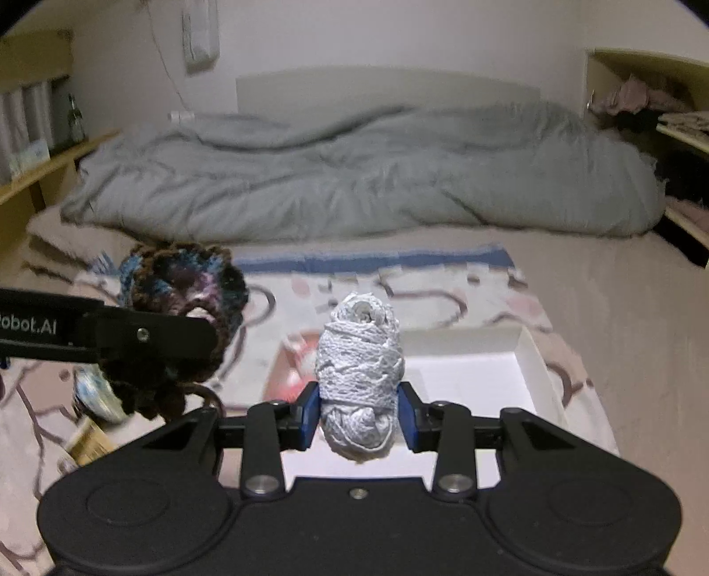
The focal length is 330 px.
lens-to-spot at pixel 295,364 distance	394 millimetres
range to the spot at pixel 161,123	803 millimetres
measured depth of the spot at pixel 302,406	107 millimetres
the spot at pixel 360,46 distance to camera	891 millimetres
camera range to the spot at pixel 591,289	542 millimetres
